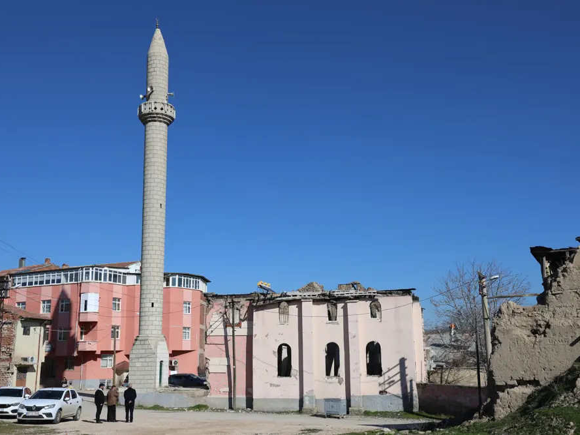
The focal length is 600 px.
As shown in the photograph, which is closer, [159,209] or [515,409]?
[515,409]

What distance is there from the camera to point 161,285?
36.6 m

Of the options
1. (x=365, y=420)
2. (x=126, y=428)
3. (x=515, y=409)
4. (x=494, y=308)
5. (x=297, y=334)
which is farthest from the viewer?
(x=494, y=308)

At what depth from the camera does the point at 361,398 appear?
30529mm

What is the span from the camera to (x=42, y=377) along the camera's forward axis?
47321 millimetres

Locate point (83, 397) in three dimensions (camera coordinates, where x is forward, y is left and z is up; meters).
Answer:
(38.30, 13.19, -11.52)

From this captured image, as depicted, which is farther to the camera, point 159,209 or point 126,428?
point 159,209

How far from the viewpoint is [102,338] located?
47.1 m

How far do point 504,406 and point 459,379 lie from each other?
80.0 feet

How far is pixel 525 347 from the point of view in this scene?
46.9ft

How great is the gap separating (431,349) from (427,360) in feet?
45.0

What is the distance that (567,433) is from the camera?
1111 centimetres

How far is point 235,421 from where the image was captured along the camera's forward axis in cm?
2444

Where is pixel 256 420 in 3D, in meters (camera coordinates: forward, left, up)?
(24.86, 1.38, -8.41)

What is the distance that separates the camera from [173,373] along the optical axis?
44057mm

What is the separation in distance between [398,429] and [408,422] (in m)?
5.69

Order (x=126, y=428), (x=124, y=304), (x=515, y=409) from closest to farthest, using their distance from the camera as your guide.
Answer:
(x=515, y=409)
(x=126, y=428)
(x=124, y=304)

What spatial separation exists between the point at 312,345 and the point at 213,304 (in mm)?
6294

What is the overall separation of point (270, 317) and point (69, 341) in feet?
71.2

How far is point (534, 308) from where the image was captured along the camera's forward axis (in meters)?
14.5

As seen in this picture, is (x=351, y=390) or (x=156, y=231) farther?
(x=156, y=231)

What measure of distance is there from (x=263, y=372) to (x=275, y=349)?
4.61 feet

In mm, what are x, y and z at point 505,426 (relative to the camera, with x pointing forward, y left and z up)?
(12706, -4515, -4394)
